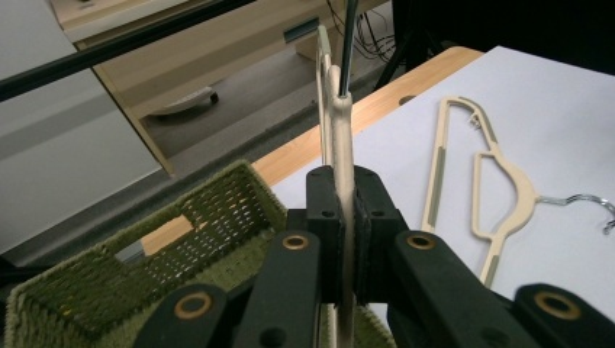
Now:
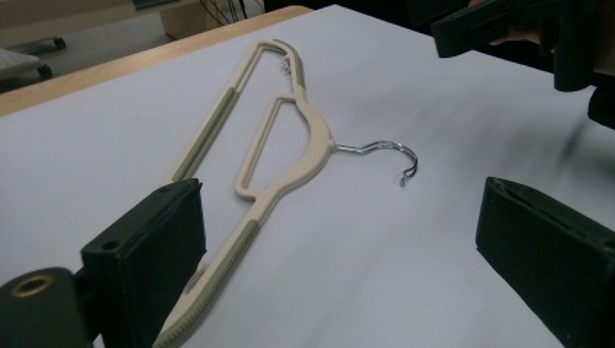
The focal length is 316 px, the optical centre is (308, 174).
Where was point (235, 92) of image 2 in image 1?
[442, 149]
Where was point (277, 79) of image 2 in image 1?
[470, 134]
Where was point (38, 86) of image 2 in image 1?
[292, 141]
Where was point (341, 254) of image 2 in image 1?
[565, 284]
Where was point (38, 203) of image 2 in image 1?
hidden
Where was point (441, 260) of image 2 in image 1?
out of view
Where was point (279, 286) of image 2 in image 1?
hidden
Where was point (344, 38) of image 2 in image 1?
[518, 86]
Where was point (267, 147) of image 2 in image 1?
[482, 197]
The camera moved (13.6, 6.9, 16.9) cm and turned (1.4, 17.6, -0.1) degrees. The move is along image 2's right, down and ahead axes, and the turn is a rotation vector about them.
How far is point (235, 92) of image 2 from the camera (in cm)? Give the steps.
Same point in image 1: (442, 149)
Lens distortion: small
With the camera's turn undone = (442, 149) rotated by (-1.4, -17.6, 0.1) degrees = (338, 159)
Shift in x = 338 - 235 = 103 px
Pixels from centre = 338 - 308 = 30 px
Depth = (focal length * move right - pixels from centre * move ahead) / shift = (316 * 13.6 - 30 * 16.9) / 103 = (4297.6 - 507) / 103 = 3790.6 / 103 = 36.8 cm
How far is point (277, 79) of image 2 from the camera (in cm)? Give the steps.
Same point in image 1: (470, 134)
Lens distortion: small
With the camera's turn undone = (470, 134) rotated by (-1.4, -17.6, 0.1) degrees = (361, 146)
Shift in x = 361 - 277 = 84 px
Pixels from centre = 361 - 308 = 53 px
Depth = (focal length * move right - pixels from centre * move ahead) / shift = (316 * 13.6 - 53 * 16.9) / 84 = (4297.6 - 895.7) / 84 = 3401.9 / 84 = 40.5 cm
